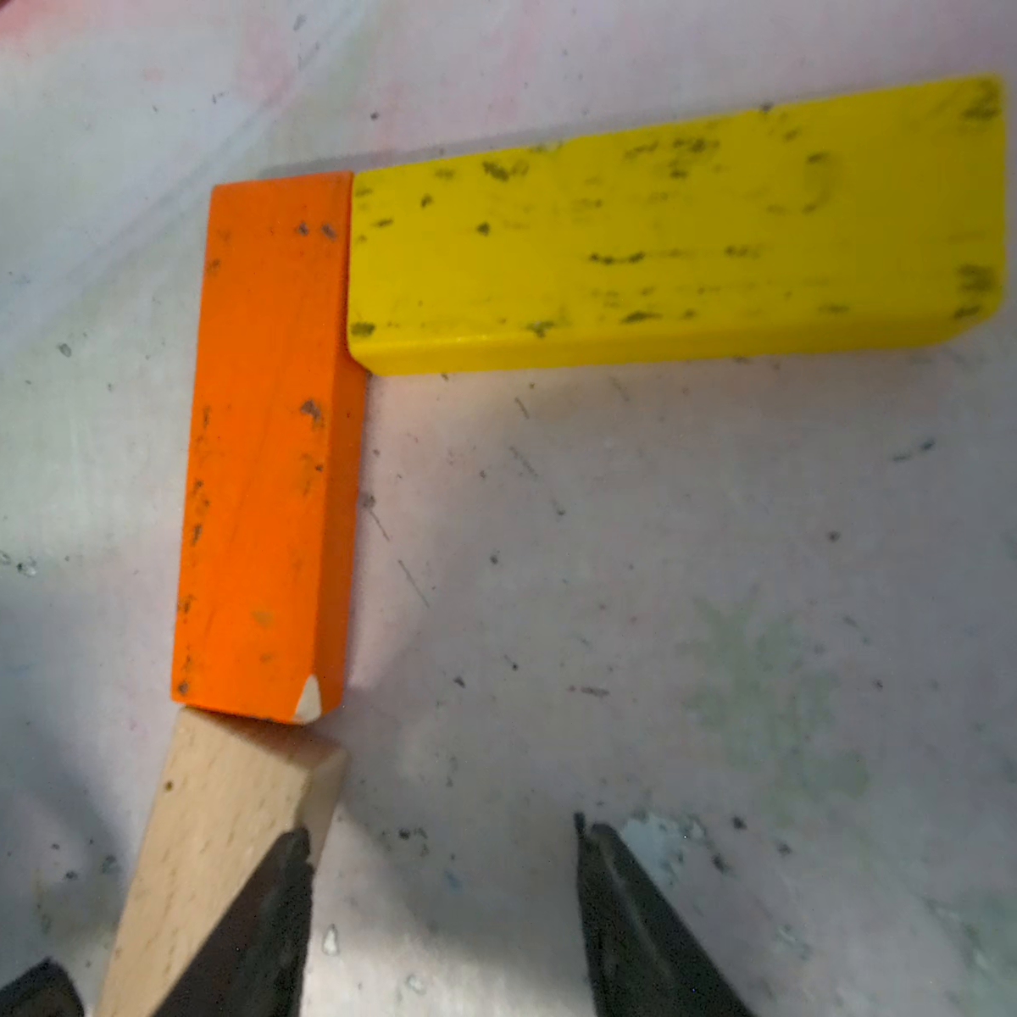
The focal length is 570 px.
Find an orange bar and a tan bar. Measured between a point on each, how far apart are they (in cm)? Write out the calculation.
Orange bar: at (270, 441), depth ≈ 9.8 cm
Tan bar: at (216, 847), depth ≈ 9.9 cm
Offset across the image ≈ 6.6 cm
Depth offset = 9.9 - 9.8 = 0.1 cm
Total distance = sqrt(offset across the image^2 + depth offset^2) = sqrt(6.6^2 + 0.1^2) = 6.6 cm
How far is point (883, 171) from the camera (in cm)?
7.5
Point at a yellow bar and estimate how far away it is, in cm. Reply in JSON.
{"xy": [673, 230], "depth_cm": 8.2}
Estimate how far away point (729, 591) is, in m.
0.091
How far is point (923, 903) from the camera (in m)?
0.083
